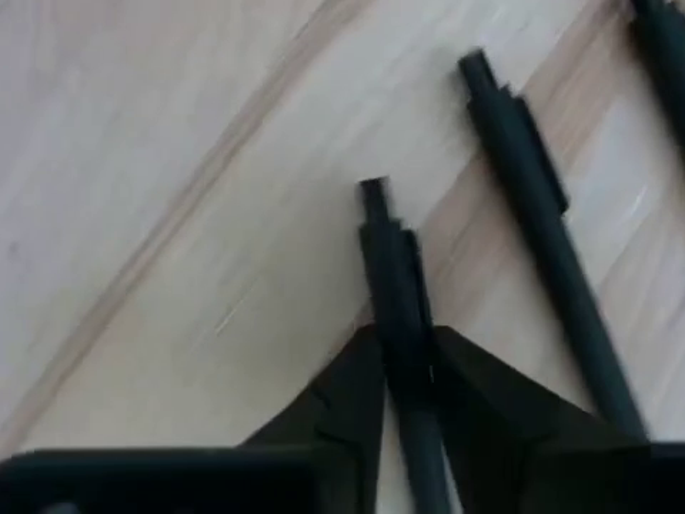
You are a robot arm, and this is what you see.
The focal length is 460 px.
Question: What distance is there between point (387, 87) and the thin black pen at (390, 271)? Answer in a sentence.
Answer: It's about 3 cm.

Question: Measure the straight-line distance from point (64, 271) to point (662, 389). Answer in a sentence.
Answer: It's about 11 cm.

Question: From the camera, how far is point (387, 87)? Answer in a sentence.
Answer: The camera is 8 cm from point (387, 87).

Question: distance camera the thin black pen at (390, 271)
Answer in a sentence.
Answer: The camera is 8 cm from the thin black pen at (390, 271).

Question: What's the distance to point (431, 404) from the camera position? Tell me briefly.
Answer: 9 cm, roughly.

